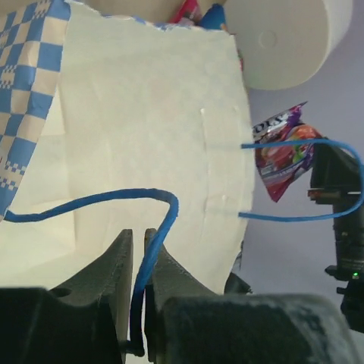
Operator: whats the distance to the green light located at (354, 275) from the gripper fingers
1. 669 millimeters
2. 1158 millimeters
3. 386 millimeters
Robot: 3.
